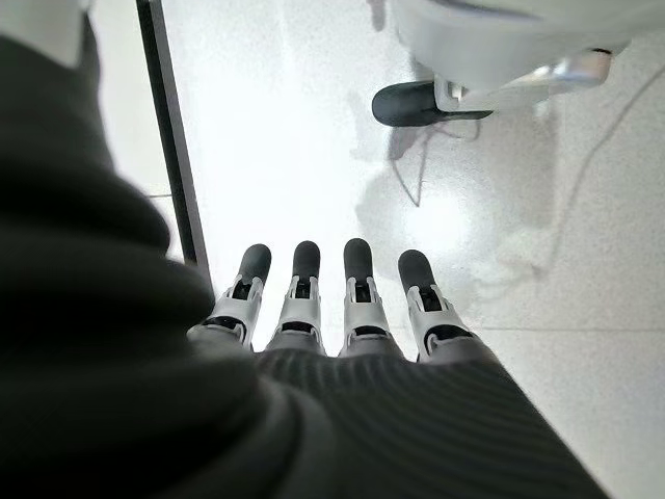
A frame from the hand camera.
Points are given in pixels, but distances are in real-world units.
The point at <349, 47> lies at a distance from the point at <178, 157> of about 31.1 centimetres.
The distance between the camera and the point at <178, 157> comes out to 50.8 centimetres.
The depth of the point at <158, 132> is 49.4 centimetres.
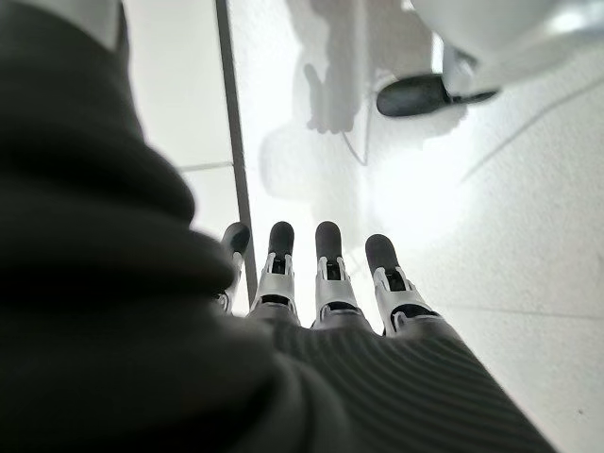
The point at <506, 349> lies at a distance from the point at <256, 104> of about 65.2 centimetres.
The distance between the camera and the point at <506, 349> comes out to 50.8 centimetres.
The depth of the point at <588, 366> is 47.4 centimetres.
